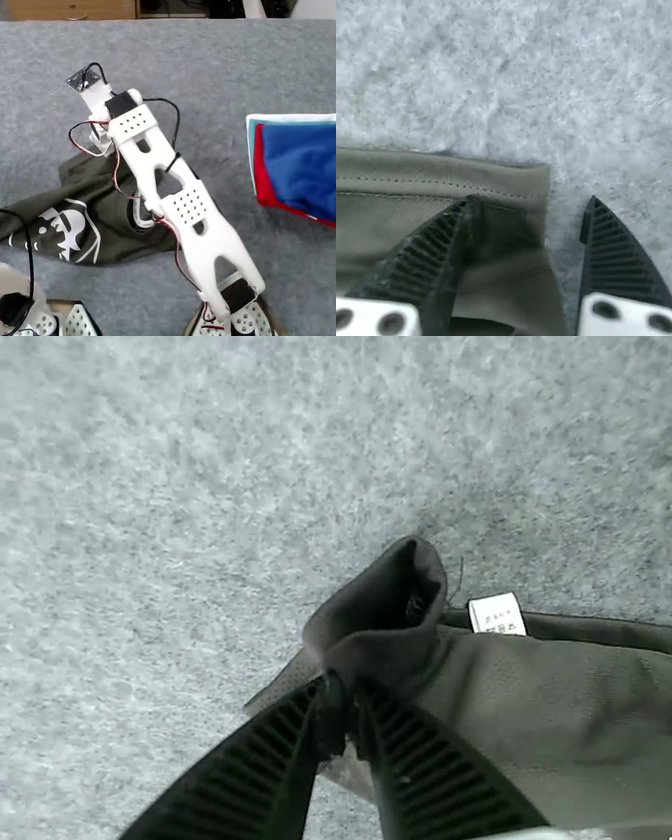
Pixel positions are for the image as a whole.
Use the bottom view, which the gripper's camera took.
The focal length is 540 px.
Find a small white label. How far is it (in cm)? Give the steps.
Location: (496, 615)
Edge pixels: (470, 623), (521, 613)
Span in pixels = sqrt((521 - 470)^2 + (623 - 613)^2) = 52 px
Physical span: about 1.6 cm
Depth = focal length * physical span / span in pixels = 540 * 1.6 / 52 = 16.6 cm
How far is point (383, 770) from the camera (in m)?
0.098
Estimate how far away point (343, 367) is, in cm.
12.9
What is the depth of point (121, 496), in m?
0.143
